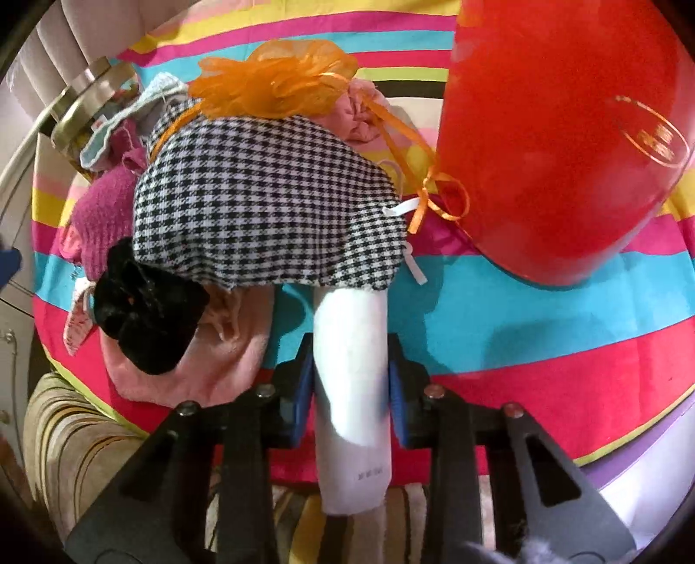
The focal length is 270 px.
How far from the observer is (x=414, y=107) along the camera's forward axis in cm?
22.2

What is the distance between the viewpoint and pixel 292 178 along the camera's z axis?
0.336ft

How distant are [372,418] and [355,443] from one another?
0.043 feet

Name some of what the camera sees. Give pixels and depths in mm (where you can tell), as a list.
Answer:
- striped cushion [74,434]
- houndstooth cloth [265,200]
- black scrunchie [148,308]
- white roll [352,391]: 98 mm
- pink cloth [217,360]
- orange ribbon bow [278,83]

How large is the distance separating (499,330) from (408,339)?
55 millimetres

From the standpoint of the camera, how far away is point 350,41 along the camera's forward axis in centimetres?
31.1

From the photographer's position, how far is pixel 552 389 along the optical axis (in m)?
0.12

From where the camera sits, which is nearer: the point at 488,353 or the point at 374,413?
the point at 374,413

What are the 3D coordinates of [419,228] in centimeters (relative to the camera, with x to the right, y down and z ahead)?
(4.5, -2.8, 17.0)

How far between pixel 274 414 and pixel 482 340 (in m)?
0.12

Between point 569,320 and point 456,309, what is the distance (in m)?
0.08

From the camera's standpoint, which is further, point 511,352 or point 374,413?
point 511,352

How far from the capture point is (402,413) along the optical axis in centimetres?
7.7

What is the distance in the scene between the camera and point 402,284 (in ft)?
0.51

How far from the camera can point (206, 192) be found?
8.4 cm

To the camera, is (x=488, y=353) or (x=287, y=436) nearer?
(x=287, y=436)

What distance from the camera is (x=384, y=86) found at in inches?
9.71

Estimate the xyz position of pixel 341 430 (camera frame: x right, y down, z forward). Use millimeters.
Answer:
(-4, 63, 93)
